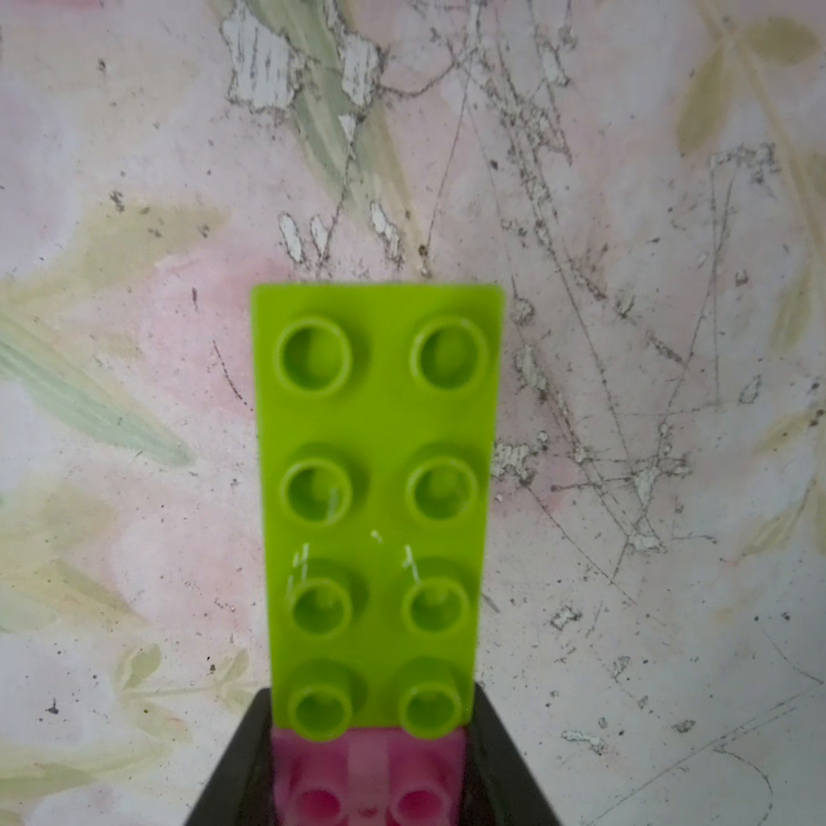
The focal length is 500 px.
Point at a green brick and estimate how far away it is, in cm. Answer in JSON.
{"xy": [373, 360], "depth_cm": 6.3}
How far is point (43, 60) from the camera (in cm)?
15.2
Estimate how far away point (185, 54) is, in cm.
15.2
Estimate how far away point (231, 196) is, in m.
0.164
